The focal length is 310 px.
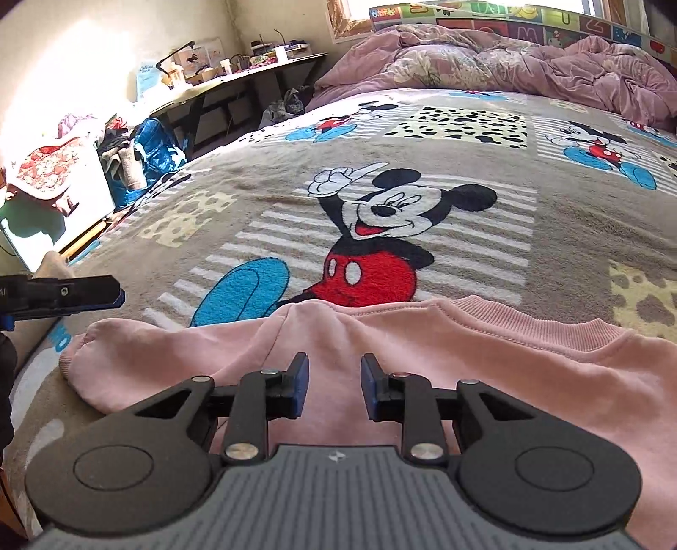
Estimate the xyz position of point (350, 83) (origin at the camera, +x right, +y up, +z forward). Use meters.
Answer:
(0.072, 0.913, 1.216)

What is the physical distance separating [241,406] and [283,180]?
418 mm

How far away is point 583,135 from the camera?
454mm

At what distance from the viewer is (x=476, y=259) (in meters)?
0.24

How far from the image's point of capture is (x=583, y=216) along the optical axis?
0.823 feet

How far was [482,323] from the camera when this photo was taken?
0.17 metres

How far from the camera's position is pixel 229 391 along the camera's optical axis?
84 millimetres

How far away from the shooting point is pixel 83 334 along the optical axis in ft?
0.81

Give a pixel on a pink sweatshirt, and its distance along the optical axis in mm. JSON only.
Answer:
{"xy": [466, 360], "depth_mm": 166}

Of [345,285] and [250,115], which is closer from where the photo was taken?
[345,285]

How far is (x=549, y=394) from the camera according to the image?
0.14 metres

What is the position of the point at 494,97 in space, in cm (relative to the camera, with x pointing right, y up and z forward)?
(48.4, 57.3, 74.1)

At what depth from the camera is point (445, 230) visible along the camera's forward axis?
27.3cm

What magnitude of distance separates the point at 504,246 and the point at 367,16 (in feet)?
5.36

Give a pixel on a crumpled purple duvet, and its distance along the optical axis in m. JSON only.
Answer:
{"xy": [529, 64], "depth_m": 0.766}

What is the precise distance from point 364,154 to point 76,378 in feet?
1.60

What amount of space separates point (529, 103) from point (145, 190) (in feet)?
4.40

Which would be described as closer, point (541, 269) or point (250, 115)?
point (541, 269)

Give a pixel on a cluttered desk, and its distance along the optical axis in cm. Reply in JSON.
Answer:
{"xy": [237, 76], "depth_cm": 108.4}

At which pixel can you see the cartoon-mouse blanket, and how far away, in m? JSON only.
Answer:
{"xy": [381, 220], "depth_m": 0.309}

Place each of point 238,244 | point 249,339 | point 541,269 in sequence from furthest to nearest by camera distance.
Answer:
point 238,244 > point 541,269 > point 249,339

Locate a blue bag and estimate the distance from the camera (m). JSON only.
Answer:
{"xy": [157, 148], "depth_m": 1.025}
